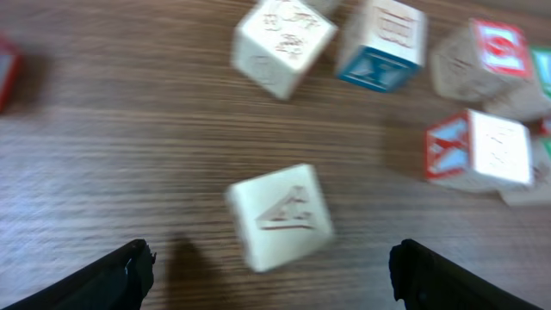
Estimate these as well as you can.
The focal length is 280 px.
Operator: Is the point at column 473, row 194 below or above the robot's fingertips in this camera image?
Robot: Above.
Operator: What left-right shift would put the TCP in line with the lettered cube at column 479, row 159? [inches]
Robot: Right: 3.6 in.
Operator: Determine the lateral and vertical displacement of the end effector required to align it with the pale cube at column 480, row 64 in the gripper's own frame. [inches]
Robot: Right: 4.1 in and up: 2.0 in.
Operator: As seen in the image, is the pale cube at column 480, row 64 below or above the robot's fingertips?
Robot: Above.
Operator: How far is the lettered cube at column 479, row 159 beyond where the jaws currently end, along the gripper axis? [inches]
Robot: About 1.6 in.
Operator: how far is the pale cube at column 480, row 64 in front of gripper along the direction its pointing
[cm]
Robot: About 7.6 cm.
